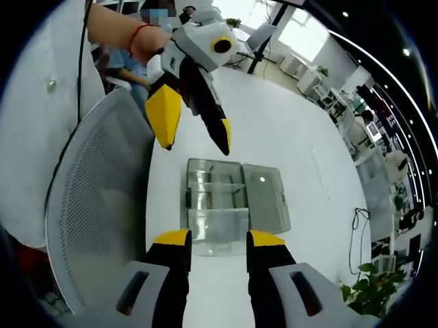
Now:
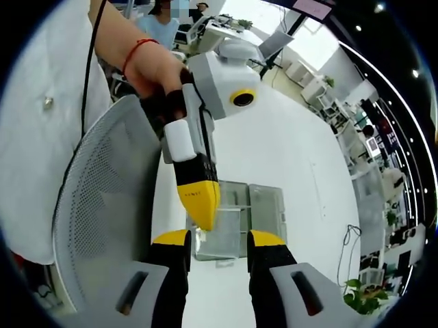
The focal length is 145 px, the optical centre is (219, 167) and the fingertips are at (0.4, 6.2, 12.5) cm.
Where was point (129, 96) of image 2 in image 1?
[121, 88]
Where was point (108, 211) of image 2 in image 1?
[102, 200]
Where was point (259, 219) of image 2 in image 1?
[256, 199]
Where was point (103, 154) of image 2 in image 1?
[98, 137]
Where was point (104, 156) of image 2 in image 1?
[99, 140]
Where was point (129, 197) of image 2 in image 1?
[122, 185]
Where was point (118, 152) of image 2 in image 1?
[112, 138]
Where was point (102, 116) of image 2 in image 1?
[96, 105]
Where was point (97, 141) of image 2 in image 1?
[92, 126]
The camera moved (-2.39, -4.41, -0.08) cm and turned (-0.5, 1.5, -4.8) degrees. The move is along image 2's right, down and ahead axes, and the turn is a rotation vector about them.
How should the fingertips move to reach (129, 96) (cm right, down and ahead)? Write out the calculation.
In image 1: (121, 88)
Lens distortion: too large to triangulate
Depth ≈ 18.7 cm
Right of the camera ≈ -15.0 cm
Down from the camera ≈ -11.8 cm
From the fingertips = (right, down, depth) − fingertips = (-15.0, -11.8, 18.7) − (0.4, 6.2, 12.5) = (-15.4, -18.0, 6.2) cm
Between the fingers? no
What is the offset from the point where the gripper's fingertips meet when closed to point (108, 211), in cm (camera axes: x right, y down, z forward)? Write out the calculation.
In image 1: (102, 200)
Lens distortion: too large to triangulate
Depth ≈ 17.7 cm
Right of the camera ≈ -18.1 cm
Down from the camera ≈ 7.2 cm
From the fingertips = (right, down, depth) − fingertips = (-18.1, 7.2, 17.7) − (0.4, 6.2, 12.5) = (-18.5, 1.0, 5.2) cm
Between the fingers? no
